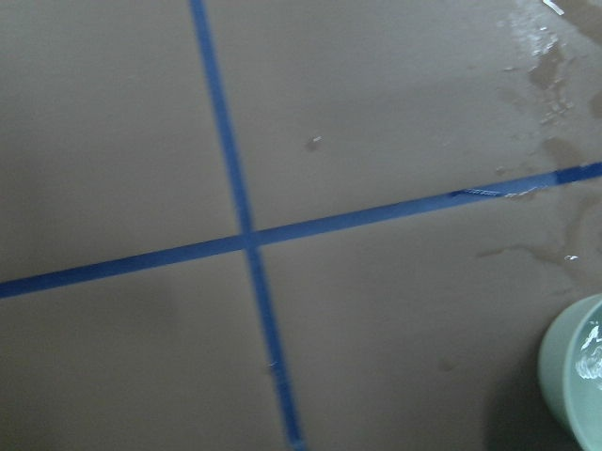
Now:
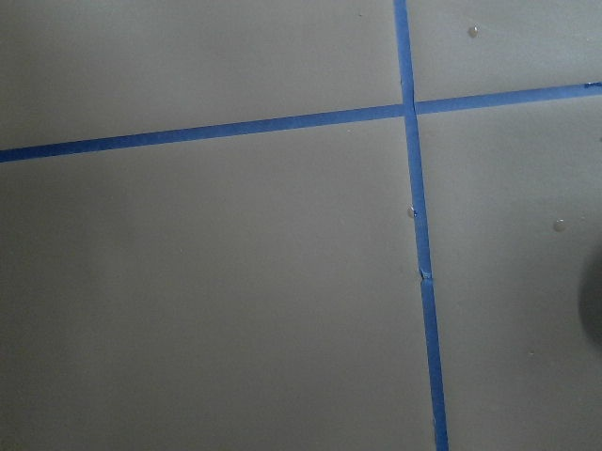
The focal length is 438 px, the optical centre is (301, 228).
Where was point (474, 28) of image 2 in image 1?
[314, 140]
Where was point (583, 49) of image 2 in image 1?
[440, 153]
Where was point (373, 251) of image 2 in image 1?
[222, 425]
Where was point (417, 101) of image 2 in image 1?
[257, 229]
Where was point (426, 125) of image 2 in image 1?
[271, 258]
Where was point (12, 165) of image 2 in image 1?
out of view
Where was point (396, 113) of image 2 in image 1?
[236, 245]
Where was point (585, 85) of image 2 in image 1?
[452, 193]
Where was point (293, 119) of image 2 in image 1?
[106, 267]
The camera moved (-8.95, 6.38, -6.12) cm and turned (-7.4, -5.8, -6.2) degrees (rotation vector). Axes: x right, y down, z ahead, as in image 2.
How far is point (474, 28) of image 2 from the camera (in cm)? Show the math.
In image 1: (314, 140)
Lens distortion: small
With the camera's turn undone = (314, 140) rotated by (7.4, 5.8, 6.2) degrees = (373, 83)
Disparity in x = 373 - 474 = -101 px
Pixels from centre = 373 - 301 = 72 px
Depth = (focal length * move right - pixels from centre * move ahead) / disparity = (438 * (-8.95) - 72 * (-6.12)) / (-101) = (-3920.1 - (-440.64)) / (-101) = -3479.46 / (-101) = 34.5 cm
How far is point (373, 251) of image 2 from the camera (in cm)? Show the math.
In image 1: (222, 425)
Lens distortion: small
With the camera's turn undone = (222, 425) rotated by (7.4, 5.8, 6.2) degrees = (253, 352)
Disparity in x = 253 - 373 = -120 px
Pixels from centre = 253 - 301 = -48 px
Depth = (focal length * move right - pixels from centre * move ahead) / disparity = (438 * (-8.95) - (-48) * (-6.12)) / (-120) = (-3920.1 - 293.76) / (-120) = -4213.86 / (-120) = 35.1 cm
